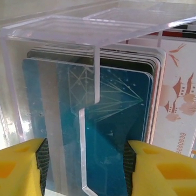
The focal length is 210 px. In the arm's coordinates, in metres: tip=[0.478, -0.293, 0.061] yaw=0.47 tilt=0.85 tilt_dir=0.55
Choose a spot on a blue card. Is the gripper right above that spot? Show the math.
Blue card: at (121, 118)
Going straight down, the gripper lands at: (80, 145)
Offset right in the image ≈ 0.009 m
Offset up in the image ≈ 0.017 m
Image right, in the arm's axes = (cos(yaw), sin(yaw)) = (cos(0.47), sin(0.47)) = (0.892, 0.453)
Image up, in the arm's axes = (-sin(yaw), cos(yaw)) = (-0.453, 0.892)
Move = offset right * image right + offset up * image up = 0.009 * (0.892, 0.453) + 0.017 * (-0.453, 0.892) = (0.000, 0.019) m
New position = tip + move = (0.478, -0.293) + (0.000, 0.019) = (0.478, -0.274) m
Length of the move = sqrt(0.000^2 + 0.019^2) = 0.019 m
Lined up (within 0.02 m)? 0.019 < 0.02, so yes
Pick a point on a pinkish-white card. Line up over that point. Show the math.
Pinkish-white card: at (185, 98)
Going straight down, the gripper lands at: (80, 145)
Offset right in the image ≈ 0.045 m
Offset up in the image ≈ 0.016 m
Image right, in the arm's axes = (cos(yaw), sin(yaw)) = (cos(0.47), sin(0.47)) = (0.892, 0.453)
Image up, in the arm's axes = (-sin(yaw), cos(yaw)) = (-0.453, 0.892)
Move = offset right * image right + offset up * image up = 0.045 * (0.892, 0.453) + 0.016 * (-0.453, 0.892) = (0.033, 0.035) m
New position = tip + move = (0.478, -0.293) + (0.033, 0.035) = (0.511, -0.258) m
Length of the move = sqrt(0.033^2 + 0.035^2) = 0.048 m
Lined up before the move (within 0.02 m)? 0.048 >= 0.02, so no
